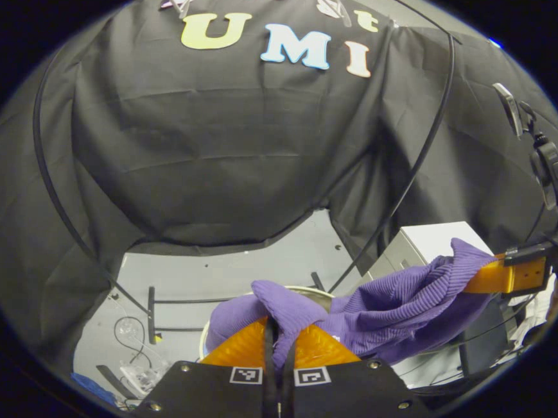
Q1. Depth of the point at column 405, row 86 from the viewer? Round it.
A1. 0.84m

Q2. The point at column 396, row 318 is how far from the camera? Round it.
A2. 0.12m

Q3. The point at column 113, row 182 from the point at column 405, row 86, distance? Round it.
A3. 1.69m

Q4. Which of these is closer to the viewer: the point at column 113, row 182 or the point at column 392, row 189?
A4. the point at column 113, row 182

